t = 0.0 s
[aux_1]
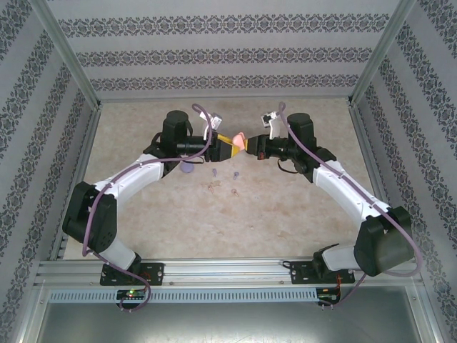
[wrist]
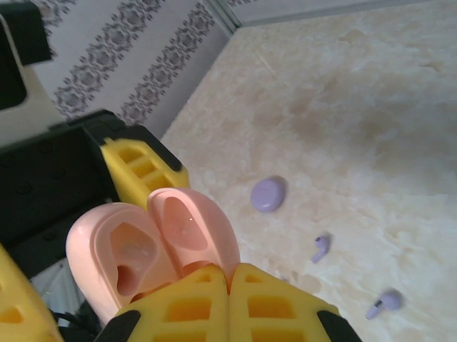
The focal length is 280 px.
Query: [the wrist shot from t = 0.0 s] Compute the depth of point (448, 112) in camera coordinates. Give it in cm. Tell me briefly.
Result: Looks like 30.7 cm.
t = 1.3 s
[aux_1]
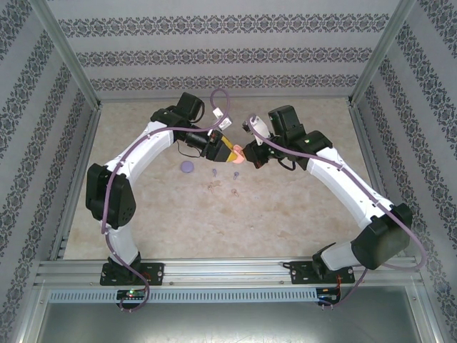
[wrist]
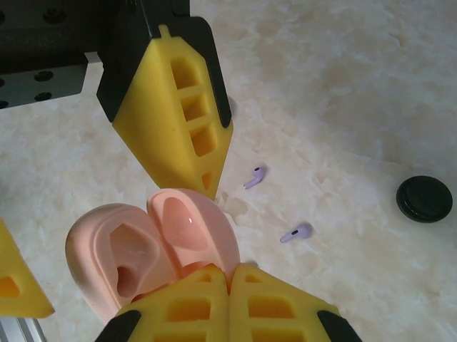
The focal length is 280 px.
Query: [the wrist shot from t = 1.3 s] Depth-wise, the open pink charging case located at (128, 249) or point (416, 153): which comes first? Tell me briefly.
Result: That's the open pink charging case located at (128, 249).
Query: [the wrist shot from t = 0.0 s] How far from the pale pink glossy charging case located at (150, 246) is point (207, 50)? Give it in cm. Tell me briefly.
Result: The distance is about 79.0 cm.
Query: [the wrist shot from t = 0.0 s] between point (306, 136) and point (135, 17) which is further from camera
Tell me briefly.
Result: Point (135, 17), I'd say.
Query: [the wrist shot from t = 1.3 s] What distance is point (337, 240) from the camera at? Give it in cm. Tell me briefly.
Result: Approximately 30.4 cm.
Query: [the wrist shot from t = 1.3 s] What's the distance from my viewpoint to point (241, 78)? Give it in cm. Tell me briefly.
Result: Looks like 40.2 cm.
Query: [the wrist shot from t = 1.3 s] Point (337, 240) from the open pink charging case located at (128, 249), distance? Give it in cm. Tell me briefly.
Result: Close to 26.9 cm.
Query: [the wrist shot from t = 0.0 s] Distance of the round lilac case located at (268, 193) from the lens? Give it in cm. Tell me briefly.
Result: Roughly 39.0 cm from the viewpoint.
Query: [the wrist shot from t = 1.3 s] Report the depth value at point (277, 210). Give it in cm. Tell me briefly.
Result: 32.9 cm.
